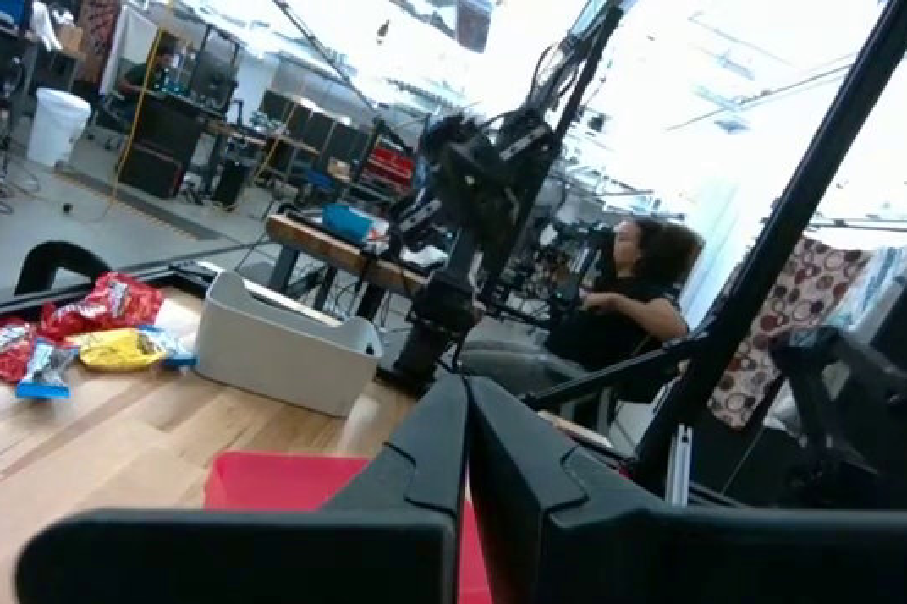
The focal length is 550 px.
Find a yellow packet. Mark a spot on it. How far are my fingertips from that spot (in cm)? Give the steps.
Where the fingertips would meet: pixel (470, 405), depth: about 11.0 cm
Yellow packet: pixel (120, 349), depth: about 51.3 cm
Forward = object depth - fingertip depth = 51.3 - 11.0 = 40.3 cm
Right of the fingertips: about -29.1 cm
Down from the fingertips: about 1.9 cm
Total distance = sqrt(forward^2 + right^2 + down^2) = sqrt(40.3^2 + (-29.1)^2 + 1.9^2) = 49.7 cm
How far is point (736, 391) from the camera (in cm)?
325.4
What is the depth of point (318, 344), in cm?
56.3
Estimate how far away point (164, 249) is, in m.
3.888
